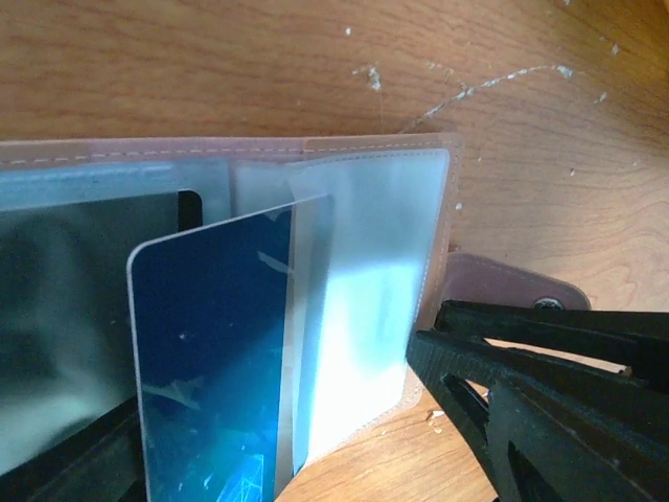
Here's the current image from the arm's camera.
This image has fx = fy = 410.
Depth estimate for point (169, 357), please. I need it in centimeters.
7.3 cm
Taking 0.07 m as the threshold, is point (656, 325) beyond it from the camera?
yep
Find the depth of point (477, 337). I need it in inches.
5.7 in
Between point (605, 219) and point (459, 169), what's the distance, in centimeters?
13.0 cm
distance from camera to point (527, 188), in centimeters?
16.2 cm
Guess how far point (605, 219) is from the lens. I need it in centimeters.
21.4 cm
